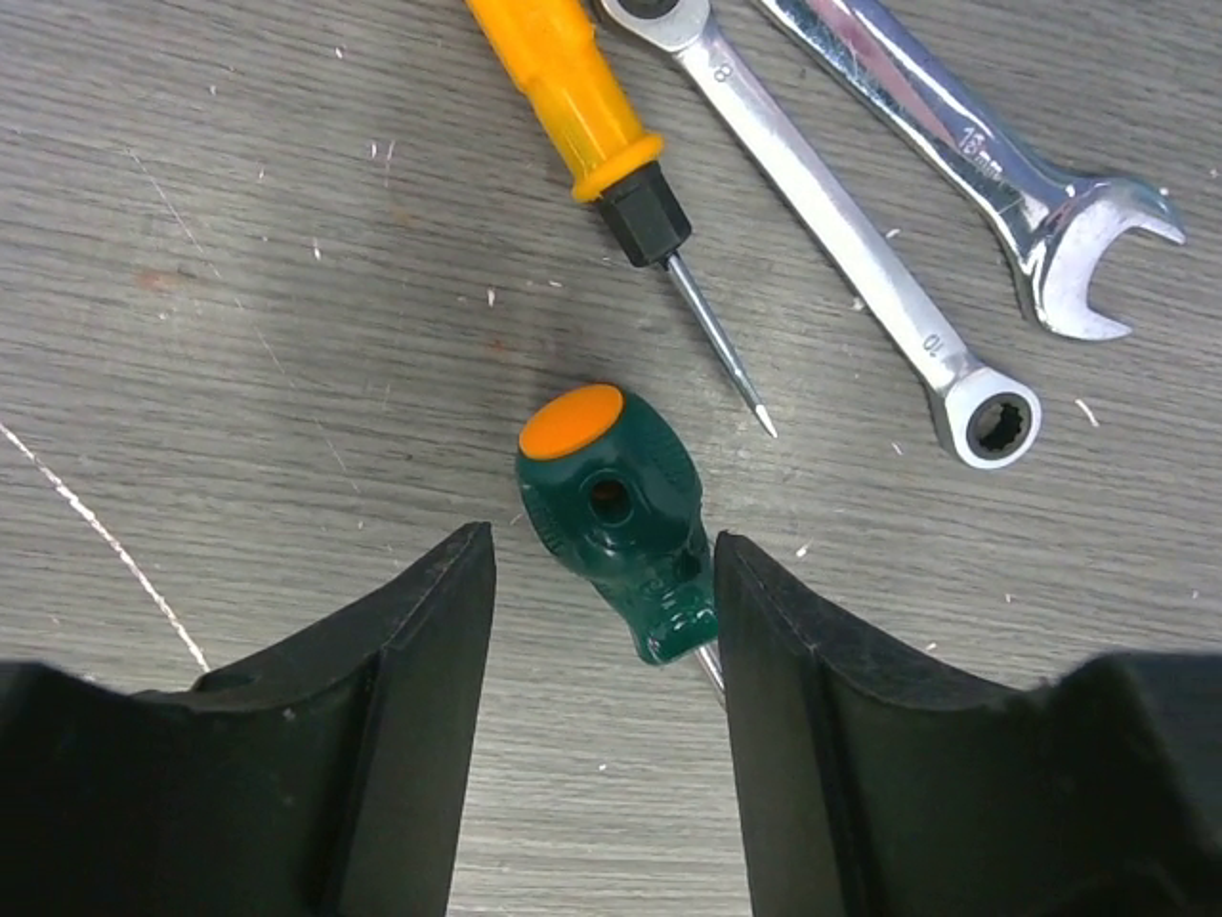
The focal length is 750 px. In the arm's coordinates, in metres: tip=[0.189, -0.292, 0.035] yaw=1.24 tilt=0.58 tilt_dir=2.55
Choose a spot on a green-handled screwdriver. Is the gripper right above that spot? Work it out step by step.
Green-handled screwdriver: pixel (608, 482)
Where the gripper would land: (600, 547)
Error right in the picture ≈ 0.000 m
Error up in the picture ≈ 0.017 m
Picture right, in the arm's axes = (cos(yaw), sin(yaw)) = (cos(1.24), sin(1.24)) = (0.325, 0.946)
Picture up, in the arm's axes = (-sin(yaw), cos(yaw)) = (-0.946, 0.325)
Move = error right * picture right + error up * picture up = 0.000 * (0.325, 0.946) + 0.017 * (-0.946, 0.325) = (-0.016, 0.006) m
Target = tip + move = (0.189, -0.292) + (-0.016, 0.006) = (0.173, -0.286) m
Distance to move = sqrt((-0.016)^2 + 0.006^2) = 0.017 m
Lined up (within 0.02 m)? 0.017 < 0.02, so yes
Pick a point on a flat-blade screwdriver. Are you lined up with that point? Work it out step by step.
Flat-blade screwdriver: pixel (545, 46)
Where the gripper would land: (600, 547)
Error right in the picture ≈ -0.010 m
Error up in the picture ≈ 0.090 m
Picture right, in the arm's axes = (cos(yaw), sin(yaw)) = (cos(1.24), sin(1.24)) = (0.325, 0.946)
Picture up, in the arm's axes = (-sin(yaw), cos(yaw)) = (-0.946, 0.325)
Move = error right * picture right + error up * picture up = -0.010 * (0.325, 0.946) + 0.090 * (-0.946, 0.325) = (-0.088, 0.020) m
Target = tip + move = (0.189, -0.292) + (-0.088, 0.020) = (0.101, -0.272) m
Distance to move = sqrt((-0.088)^2 + 0.020^2) = 0.090 m
Lined up (within 0.02 m)? 0.090 >= 0.02, so no
